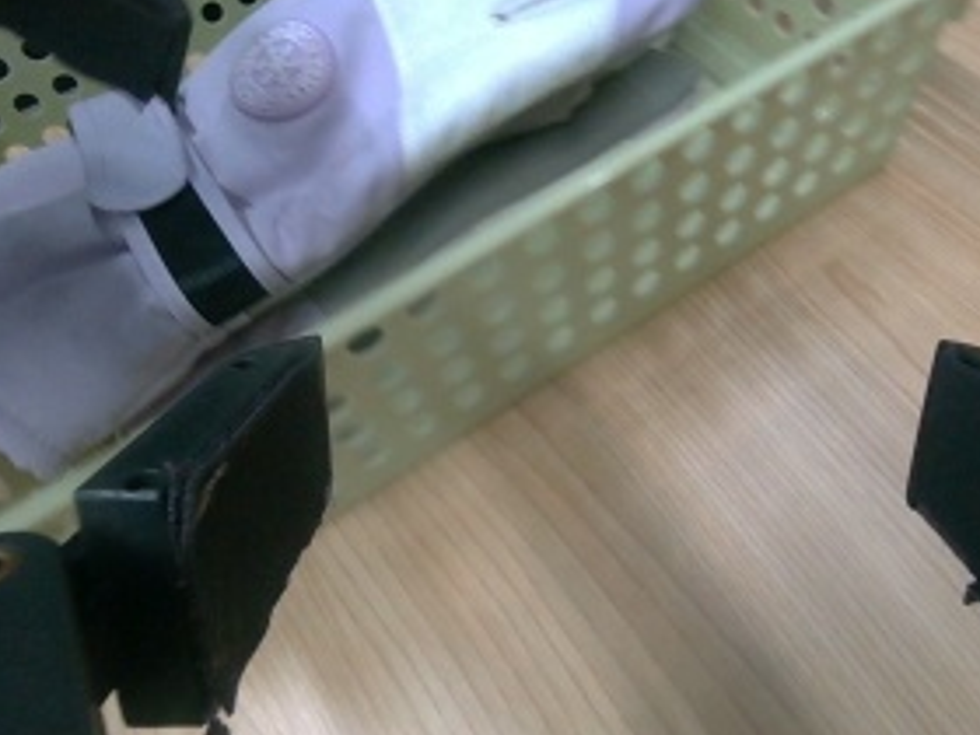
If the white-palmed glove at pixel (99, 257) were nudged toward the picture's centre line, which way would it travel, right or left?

right

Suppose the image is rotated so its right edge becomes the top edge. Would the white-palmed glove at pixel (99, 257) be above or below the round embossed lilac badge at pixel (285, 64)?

below

